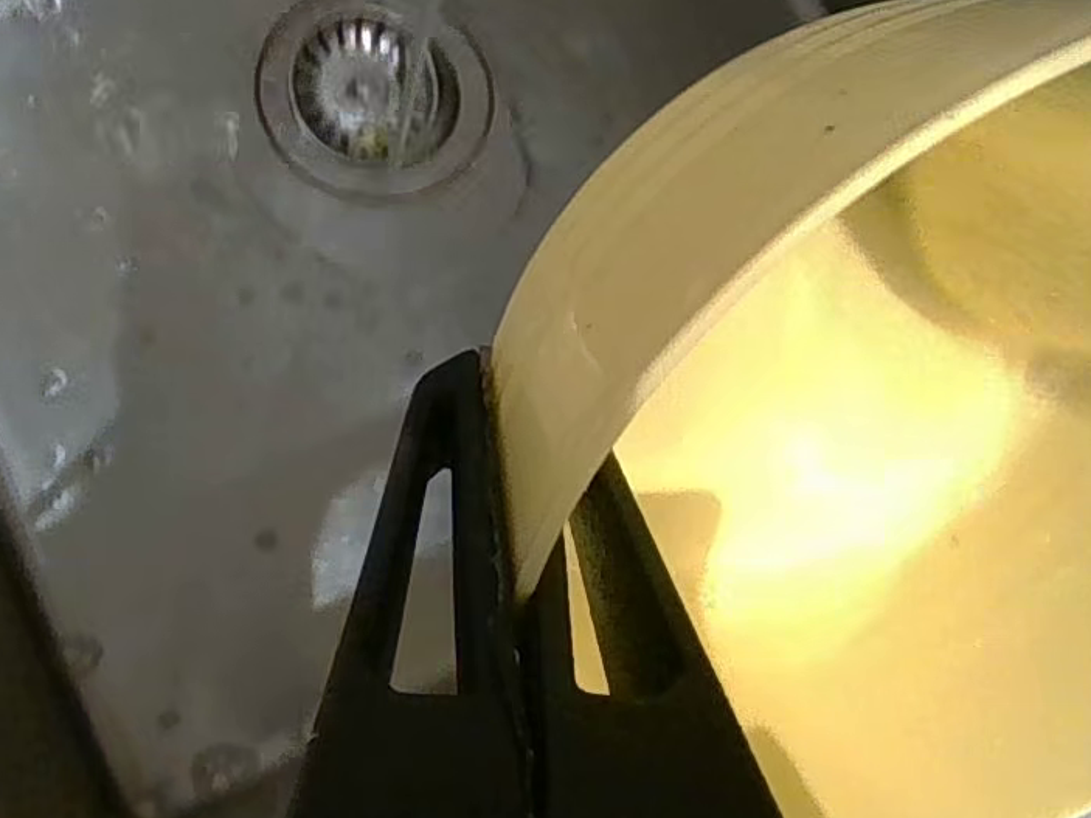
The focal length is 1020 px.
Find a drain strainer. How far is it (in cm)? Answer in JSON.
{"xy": [335, 70], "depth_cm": 51.2}
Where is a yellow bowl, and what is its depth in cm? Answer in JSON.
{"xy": [942, 311], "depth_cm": 16.0}
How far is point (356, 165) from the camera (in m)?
0.503
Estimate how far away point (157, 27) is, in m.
0.507
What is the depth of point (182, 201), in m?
0.489
